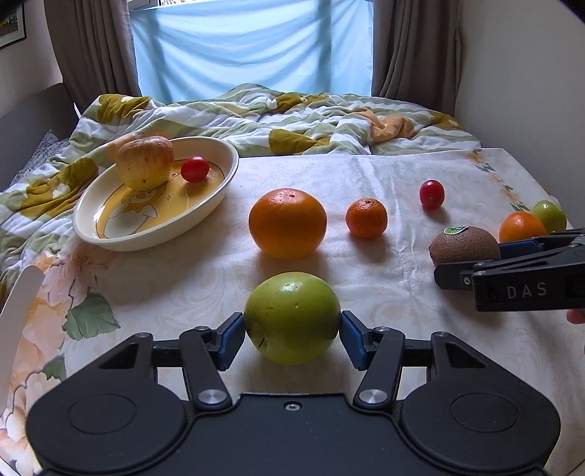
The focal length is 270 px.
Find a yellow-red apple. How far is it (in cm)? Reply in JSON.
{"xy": [146, 161], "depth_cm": 24.5}
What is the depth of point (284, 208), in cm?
18.8
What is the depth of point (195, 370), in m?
0.07
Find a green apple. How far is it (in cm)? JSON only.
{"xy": [291, 316], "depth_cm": 12.0}
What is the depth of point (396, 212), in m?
0.25
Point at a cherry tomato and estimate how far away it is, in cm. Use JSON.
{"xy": [195, 169], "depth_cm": 27.2}
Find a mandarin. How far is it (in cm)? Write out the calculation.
Pixel: (366, 218)
Edges: (366, 197), (366, 238)
Size in the image = 238 - 197 = 41 px
Real size ≈ 3.4 cm
Depth = focal length * real size / size in the image = 270 * 3.4 / 41 = 22.4 cm
